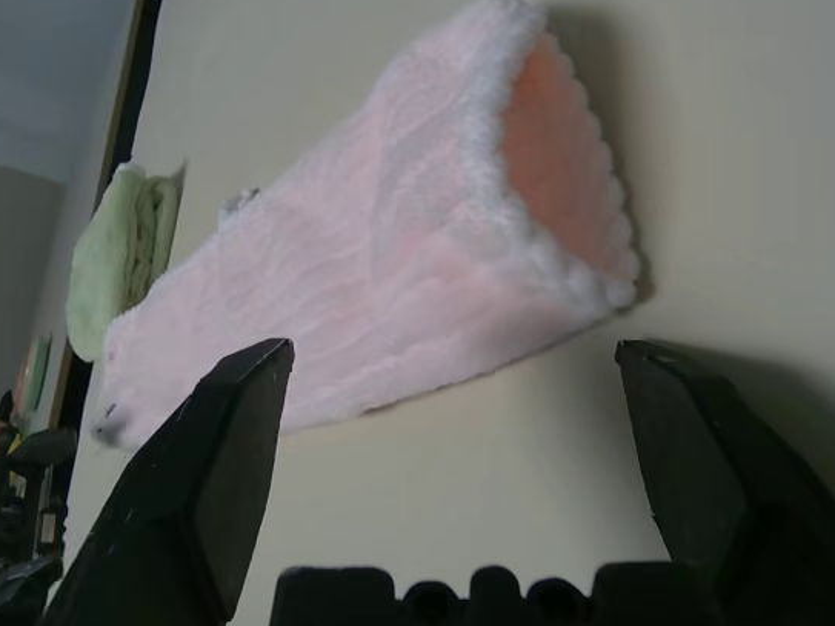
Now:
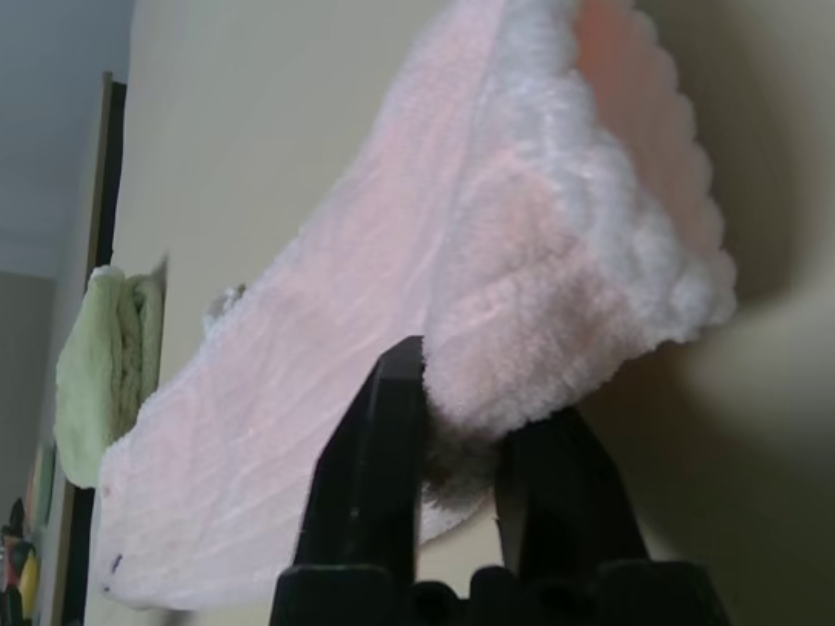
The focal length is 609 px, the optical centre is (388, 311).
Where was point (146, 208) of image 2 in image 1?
[170, 118]
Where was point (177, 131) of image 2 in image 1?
[209, 47]
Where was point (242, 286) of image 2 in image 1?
[256, 190]
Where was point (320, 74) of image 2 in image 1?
[347, 10]
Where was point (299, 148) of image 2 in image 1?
[320, 73]
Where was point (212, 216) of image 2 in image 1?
[235, 128]
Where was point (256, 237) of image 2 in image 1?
[272, 148]
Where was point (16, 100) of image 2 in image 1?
out of view
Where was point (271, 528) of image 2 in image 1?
hidden
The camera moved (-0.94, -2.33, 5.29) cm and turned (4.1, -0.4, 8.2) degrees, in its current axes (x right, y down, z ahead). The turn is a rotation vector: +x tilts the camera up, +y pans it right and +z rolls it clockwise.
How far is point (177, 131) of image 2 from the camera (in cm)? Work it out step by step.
Same point in image 1: (209, 47)
Lens distortion: small
Corrected for the turn = (209, 47) rotated by (-4.1, 0.4, -8.2) degrees = (186, 124)
Shift in x = 186 - 177 = 9 px, too small to triangulate
Depth ~ 58.4 cm
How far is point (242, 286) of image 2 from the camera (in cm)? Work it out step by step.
Same point in image 1: (256, 190)
Lens distortion: small
Corrected for the turn = (256, 190) rotated by (-4.1, 0.4, -8.2) degrees = (249, 254)
Shift in y = 254 - 286 = -32 px
Pixels from centre = 254 - 311 = -57 px
Depth = (focal length * move down - pixels from centre * move ahead) / shift = (609 * (-2.33) - (-57) * 5.29) / (-32) = (-1418.97 - (-301.53)) / (-32) = -1117.44 / (-32) = 34.9 cm
